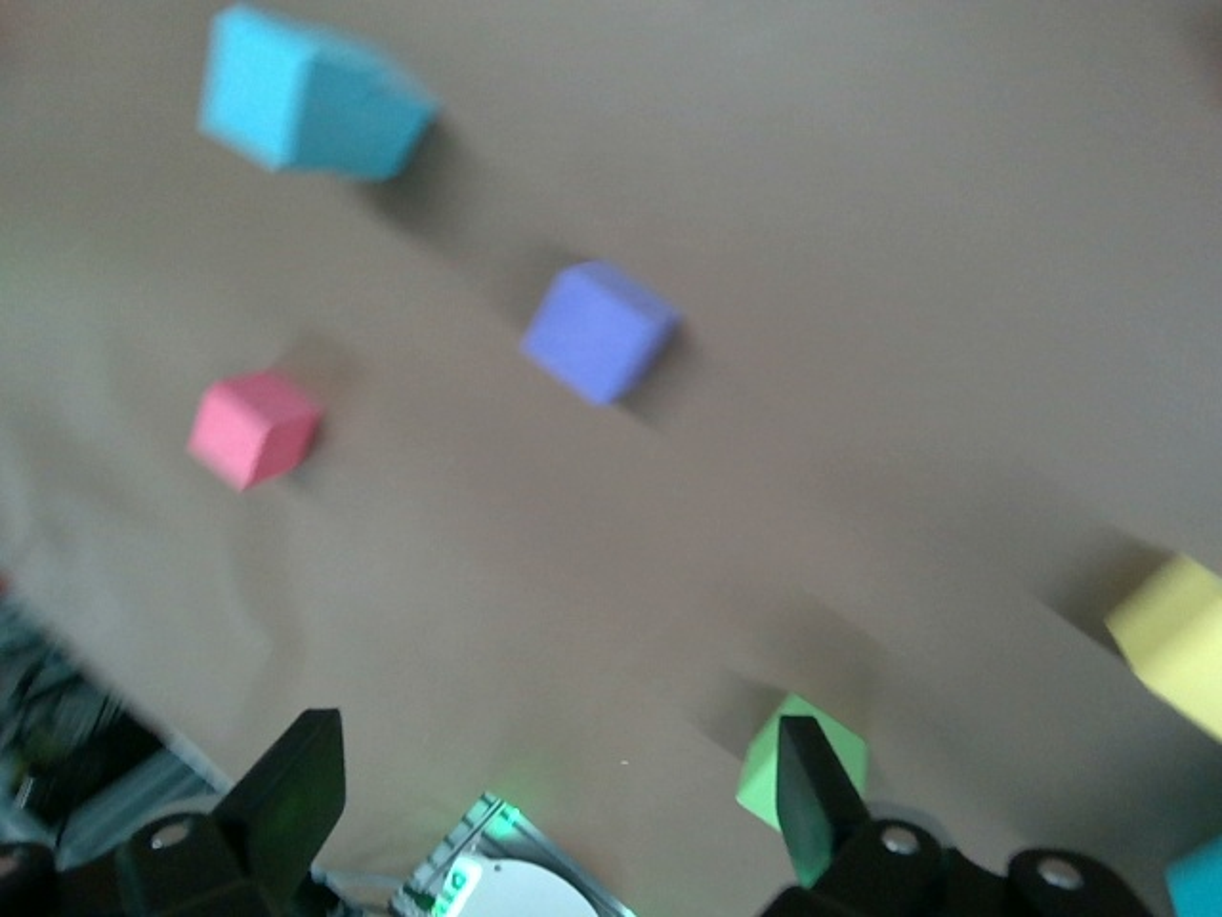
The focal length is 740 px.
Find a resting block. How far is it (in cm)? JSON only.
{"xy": [600, 325], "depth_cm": 43.1}
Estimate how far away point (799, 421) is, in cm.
47.0
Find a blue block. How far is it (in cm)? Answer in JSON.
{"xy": [298, 96], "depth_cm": 39.7}
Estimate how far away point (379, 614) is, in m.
0.643
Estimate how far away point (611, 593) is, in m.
0.556
